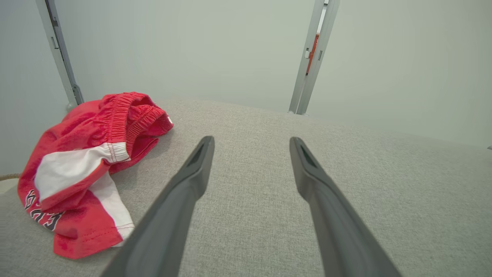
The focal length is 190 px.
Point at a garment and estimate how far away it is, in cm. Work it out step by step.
Pixel: (103, 139)
Endpoints: (57, 253), (119, 94)
Size in the image = sqrt((119 - 57)^2 + (253 - 94)^2) = 171 px
Physical size ≈ 17.7 cm
Distance from the camera = focal length * physical size / size in the image = 190 * 17.7 / 171 = 19.7 cm
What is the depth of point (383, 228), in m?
0.22
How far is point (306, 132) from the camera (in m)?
0.39
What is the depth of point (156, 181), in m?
0.24
